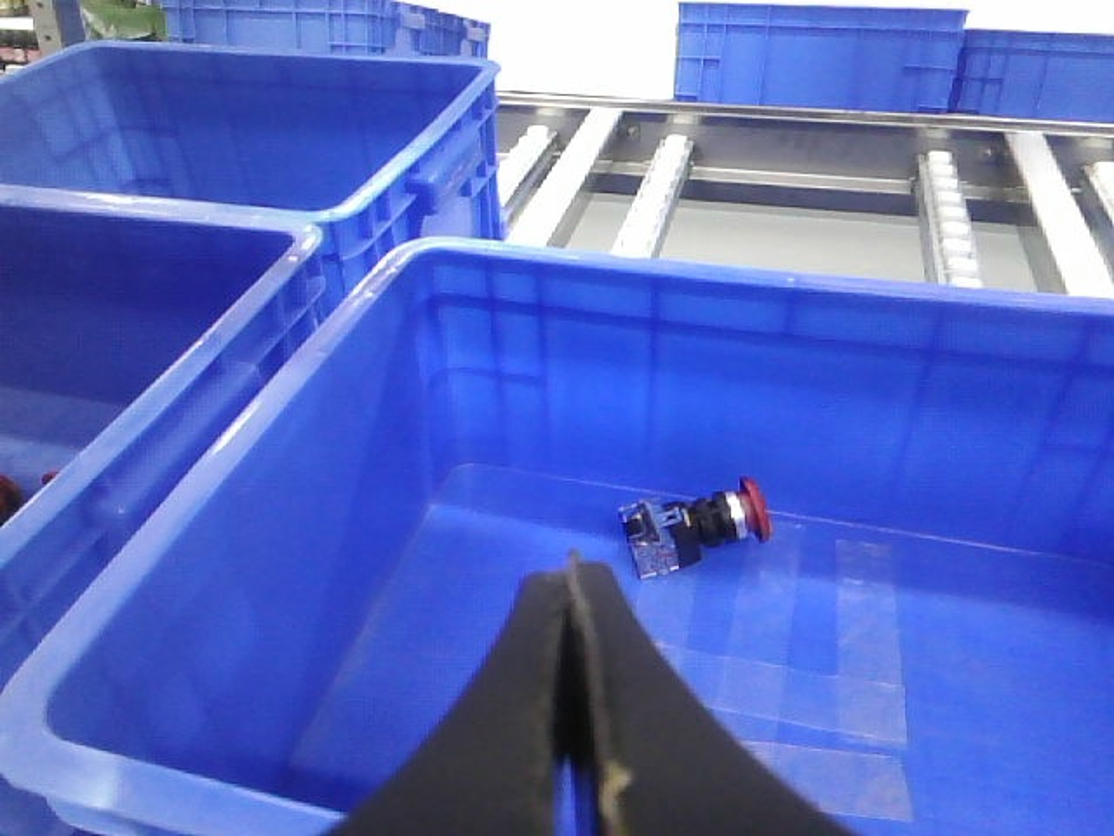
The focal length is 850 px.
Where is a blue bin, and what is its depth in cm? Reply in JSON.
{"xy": [787, 56], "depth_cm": 135.0}
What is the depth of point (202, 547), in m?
0.316
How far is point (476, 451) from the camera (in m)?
0.556
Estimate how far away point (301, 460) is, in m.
0.378
